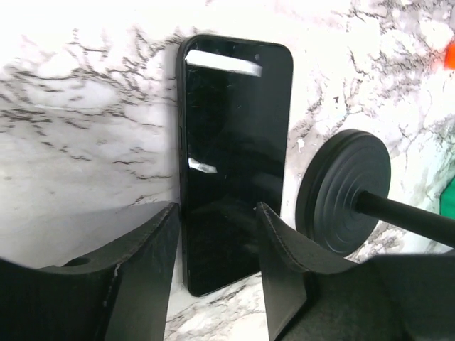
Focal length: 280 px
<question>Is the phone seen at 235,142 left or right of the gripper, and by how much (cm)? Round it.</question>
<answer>1 to the right</answer>
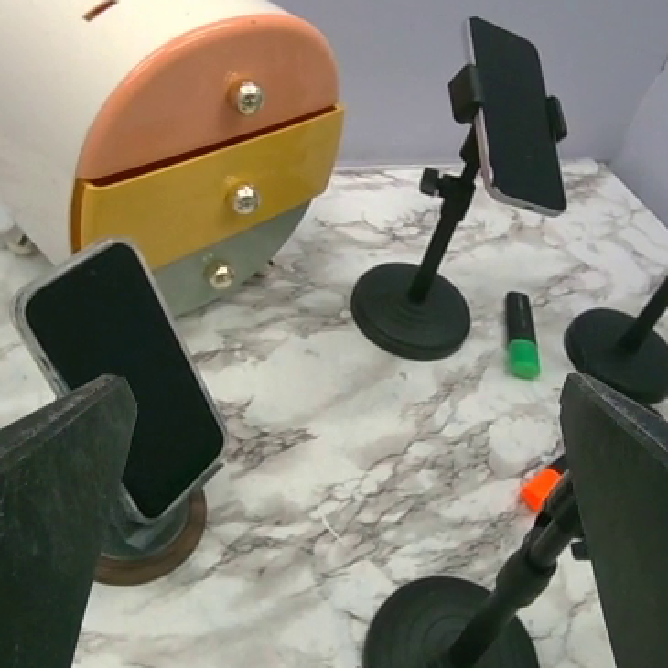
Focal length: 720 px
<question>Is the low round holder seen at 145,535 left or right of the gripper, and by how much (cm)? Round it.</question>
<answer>12 to the left</answer>
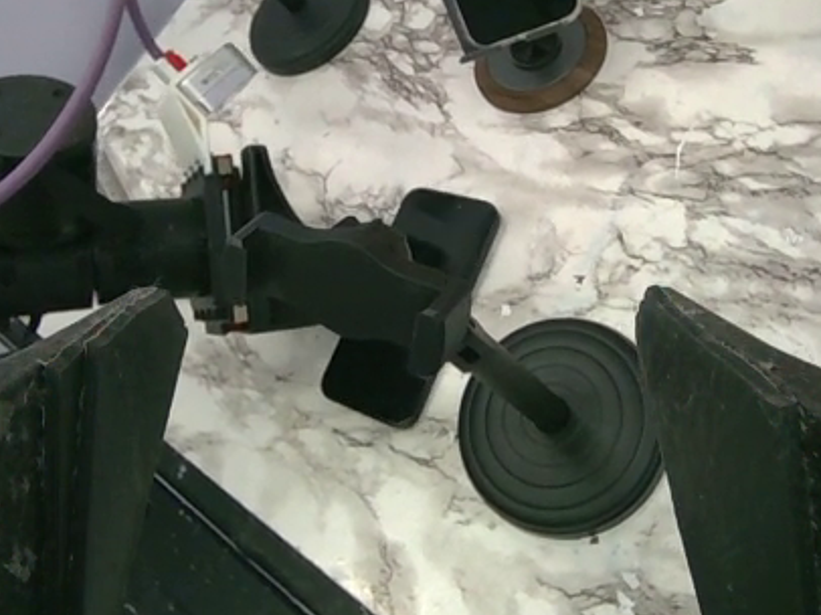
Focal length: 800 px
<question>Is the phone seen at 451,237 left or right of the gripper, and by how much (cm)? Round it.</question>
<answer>2 to the right</answer>
